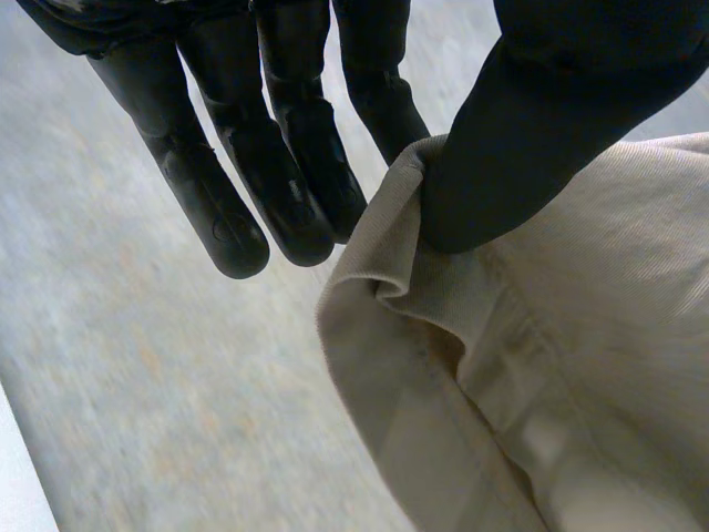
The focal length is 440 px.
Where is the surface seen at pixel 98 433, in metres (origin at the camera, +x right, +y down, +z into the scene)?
(-0.434, 0.277, 0.726)

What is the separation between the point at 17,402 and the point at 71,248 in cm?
27.6

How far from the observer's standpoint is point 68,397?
73.4cm

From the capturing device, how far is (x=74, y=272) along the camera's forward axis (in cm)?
78.8

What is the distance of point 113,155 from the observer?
0.85m

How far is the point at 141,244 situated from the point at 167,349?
0.680ft

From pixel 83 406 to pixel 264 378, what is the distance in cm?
30.4

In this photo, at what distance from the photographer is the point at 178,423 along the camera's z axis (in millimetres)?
749

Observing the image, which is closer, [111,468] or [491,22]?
[111,468]

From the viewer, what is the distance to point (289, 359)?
0.81 meters

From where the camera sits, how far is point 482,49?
99.8 centimetres

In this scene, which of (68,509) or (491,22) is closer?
(68,509)

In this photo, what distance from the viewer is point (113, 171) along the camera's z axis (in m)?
0.85

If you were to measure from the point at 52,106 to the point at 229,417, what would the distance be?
2.319ft

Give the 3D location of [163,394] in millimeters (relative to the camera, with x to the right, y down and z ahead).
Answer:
(-337, 218, 758)

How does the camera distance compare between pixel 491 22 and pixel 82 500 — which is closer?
pixel 82 500

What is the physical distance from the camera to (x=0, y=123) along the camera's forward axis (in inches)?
32.93

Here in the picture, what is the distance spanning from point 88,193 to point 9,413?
407 millimetres

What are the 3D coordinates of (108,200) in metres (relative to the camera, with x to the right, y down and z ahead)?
(-0.476, -0.134, 0.831)

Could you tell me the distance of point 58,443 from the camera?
0.71m

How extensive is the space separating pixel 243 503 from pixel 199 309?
345 mm
